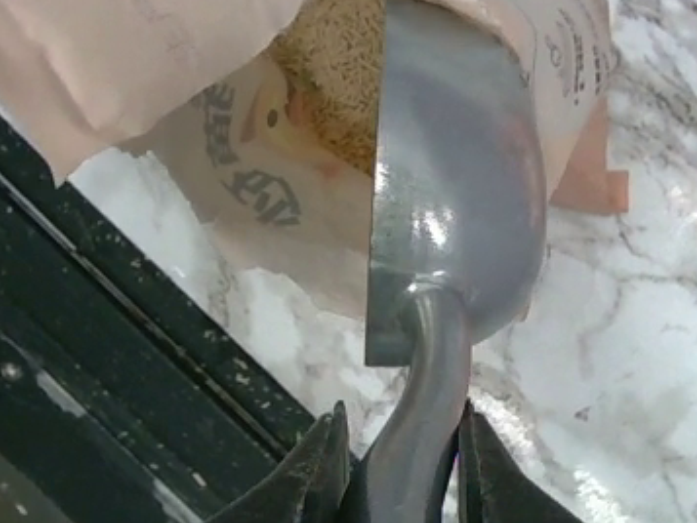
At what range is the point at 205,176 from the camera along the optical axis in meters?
0.243

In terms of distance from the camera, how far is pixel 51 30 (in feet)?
0.534

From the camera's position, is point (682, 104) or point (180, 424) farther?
point (180, 424)

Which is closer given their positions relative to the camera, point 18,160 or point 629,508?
point 629,508

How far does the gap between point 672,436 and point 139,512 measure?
1.033ft

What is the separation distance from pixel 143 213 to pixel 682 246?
0.292 metres

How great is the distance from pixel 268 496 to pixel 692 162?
1.114ft

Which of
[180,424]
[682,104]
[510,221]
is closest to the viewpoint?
[510,221]

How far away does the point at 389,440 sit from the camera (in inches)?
4.80

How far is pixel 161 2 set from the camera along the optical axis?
177 millimetres

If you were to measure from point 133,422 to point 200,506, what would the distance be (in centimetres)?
6.4

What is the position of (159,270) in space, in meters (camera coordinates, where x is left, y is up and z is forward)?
(0.107, -0.006, 0.456)

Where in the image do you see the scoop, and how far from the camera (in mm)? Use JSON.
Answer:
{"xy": [453, 186], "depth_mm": 158}

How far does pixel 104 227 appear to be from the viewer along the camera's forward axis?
462 millimetres

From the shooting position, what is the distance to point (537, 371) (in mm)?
402

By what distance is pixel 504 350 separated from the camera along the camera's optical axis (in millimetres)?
406

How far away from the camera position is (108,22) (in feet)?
0.555

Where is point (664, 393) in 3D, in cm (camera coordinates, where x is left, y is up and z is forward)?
(-16.7, -6.9, 38.6)
